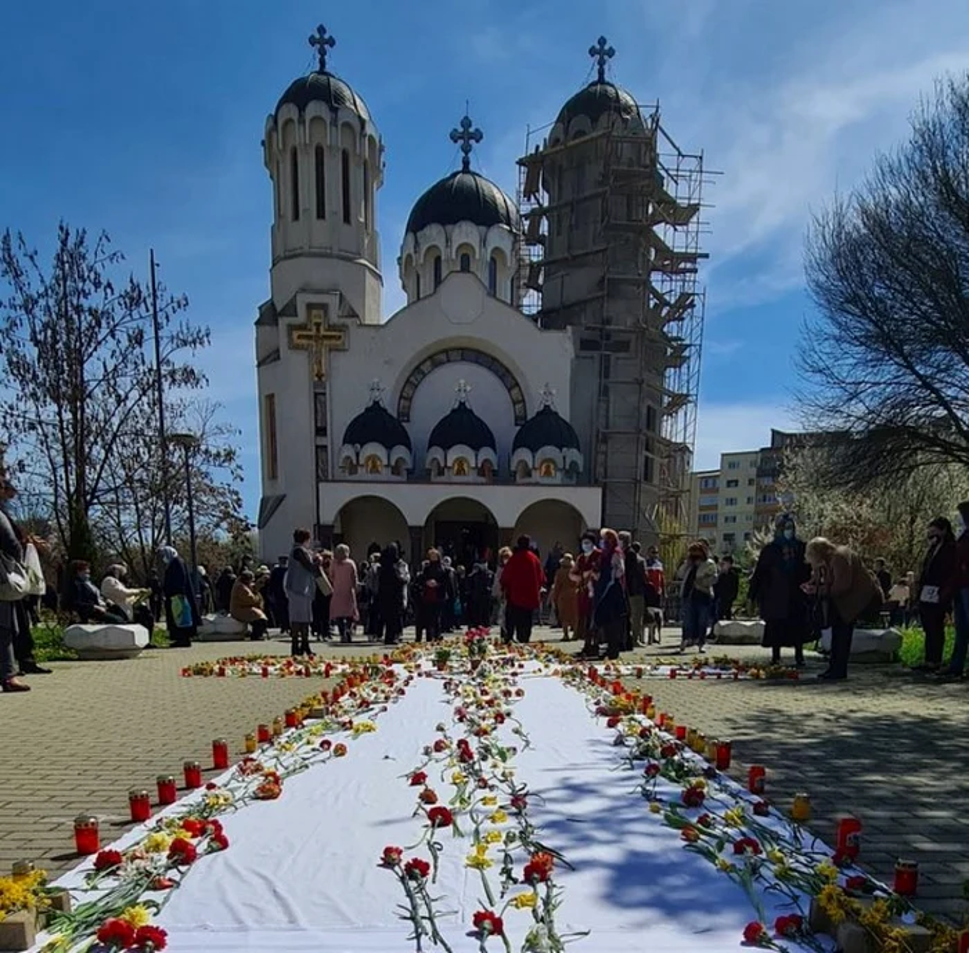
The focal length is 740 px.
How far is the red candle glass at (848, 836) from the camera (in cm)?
334.0
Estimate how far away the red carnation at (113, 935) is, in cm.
254.9
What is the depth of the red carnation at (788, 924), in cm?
266.8
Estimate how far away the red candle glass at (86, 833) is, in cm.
349.6
